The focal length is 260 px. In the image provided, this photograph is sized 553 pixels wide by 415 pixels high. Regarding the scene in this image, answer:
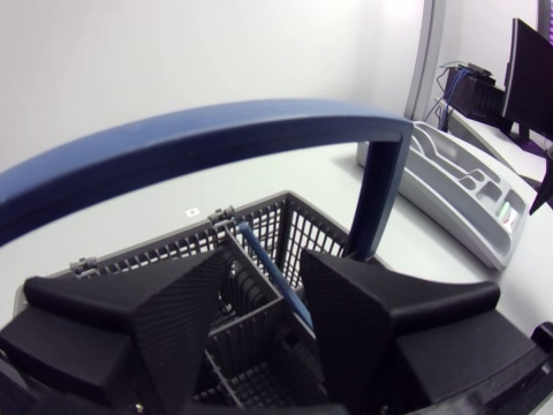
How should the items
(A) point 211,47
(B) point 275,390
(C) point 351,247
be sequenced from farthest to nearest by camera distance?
(A) point 211,47
(B) point 275,390
(C) point 351,247

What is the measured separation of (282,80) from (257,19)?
189 mm

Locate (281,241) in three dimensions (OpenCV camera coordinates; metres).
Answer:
(0.004, 0.029, 0.220)

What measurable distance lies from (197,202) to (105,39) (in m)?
0.36

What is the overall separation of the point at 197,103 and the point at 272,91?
21.5 centimetres

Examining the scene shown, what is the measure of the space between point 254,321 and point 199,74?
54.2 centimetres

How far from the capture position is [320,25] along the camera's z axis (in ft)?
2.00

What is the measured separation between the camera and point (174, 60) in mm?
451

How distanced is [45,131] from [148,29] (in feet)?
0.95

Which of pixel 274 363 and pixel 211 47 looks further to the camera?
pixel 211 47

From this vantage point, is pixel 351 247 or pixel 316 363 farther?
pixel 351 247

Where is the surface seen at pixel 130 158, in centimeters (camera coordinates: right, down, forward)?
(-2.7, -0.9, 4.2)

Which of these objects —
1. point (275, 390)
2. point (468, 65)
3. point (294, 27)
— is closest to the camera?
point (275, 390)

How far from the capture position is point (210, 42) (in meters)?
0.47

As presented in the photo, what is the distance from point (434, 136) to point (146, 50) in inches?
26.94

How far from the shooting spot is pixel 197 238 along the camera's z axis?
0.17m

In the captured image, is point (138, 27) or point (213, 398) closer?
point (213, 398)

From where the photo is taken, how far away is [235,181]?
1.349 ft

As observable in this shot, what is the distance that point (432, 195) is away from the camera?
341mm

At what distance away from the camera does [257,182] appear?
0.41 metres

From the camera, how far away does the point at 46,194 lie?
34 mm

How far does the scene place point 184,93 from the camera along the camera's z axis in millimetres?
512

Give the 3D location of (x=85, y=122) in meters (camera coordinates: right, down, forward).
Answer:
(-0.381, -0.163, 0.400)
